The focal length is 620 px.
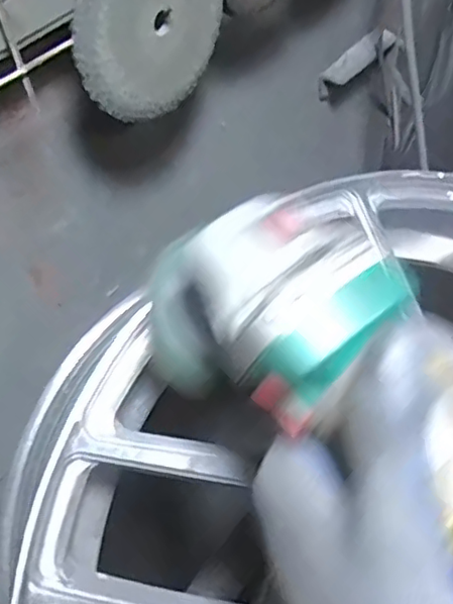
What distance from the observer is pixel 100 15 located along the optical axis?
0.362 m

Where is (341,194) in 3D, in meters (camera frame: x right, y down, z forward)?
(0.071, -0.066, 0.382)

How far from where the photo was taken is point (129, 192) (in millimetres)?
555

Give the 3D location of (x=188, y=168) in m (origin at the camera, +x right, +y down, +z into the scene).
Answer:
(-0.037, -0.128, 0.588)

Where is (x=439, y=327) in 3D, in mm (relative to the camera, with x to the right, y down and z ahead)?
(87, 10, 253)

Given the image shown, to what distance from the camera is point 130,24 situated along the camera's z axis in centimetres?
38.2

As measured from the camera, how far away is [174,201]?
0.600 metres

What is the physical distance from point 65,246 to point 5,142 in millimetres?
119

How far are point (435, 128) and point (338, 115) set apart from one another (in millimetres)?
609

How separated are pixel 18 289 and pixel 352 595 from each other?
1.249ft

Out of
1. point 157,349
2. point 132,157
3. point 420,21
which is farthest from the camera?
point 420,21

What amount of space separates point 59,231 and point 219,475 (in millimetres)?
268

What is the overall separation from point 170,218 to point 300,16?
0.244 meters

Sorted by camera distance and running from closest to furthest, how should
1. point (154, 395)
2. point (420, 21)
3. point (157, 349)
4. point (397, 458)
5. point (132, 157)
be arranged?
point (397, 458)
point (157, 349)
point (154, 395)
point (132, 157)
point (420, 21)

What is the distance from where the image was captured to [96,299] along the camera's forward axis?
578 mm

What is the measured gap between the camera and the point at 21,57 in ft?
1.140

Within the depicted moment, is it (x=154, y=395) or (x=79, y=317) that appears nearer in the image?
(x=154, y=395)

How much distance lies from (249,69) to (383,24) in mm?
194

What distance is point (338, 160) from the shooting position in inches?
31.68

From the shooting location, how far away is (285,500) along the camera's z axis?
0.787ft

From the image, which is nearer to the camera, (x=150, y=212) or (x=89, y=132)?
(x=89, y=132)

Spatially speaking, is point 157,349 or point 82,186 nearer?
point 157,349

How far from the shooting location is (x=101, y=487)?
0.354 metres
